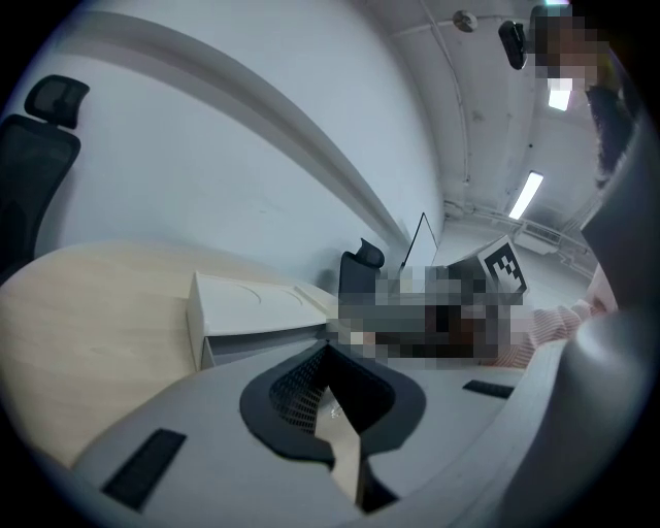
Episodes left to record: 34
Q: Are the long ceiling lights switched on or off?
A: The ceiling lights are switched on.
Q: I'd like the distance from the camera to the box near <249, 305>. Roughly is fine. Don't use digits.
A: twenty-three centimetres
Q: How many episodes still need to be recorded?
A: 34 episodes
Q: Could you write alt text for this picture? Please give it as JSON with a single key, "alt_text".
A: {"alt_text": "Fisheye view from a gripper over a pale wooden table with a white box, with black office chairs and a white wall behind."}
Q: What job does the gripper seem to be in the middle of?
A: It seems to be handling or working near a white box on a wooden table, though the exact task isn't clear.
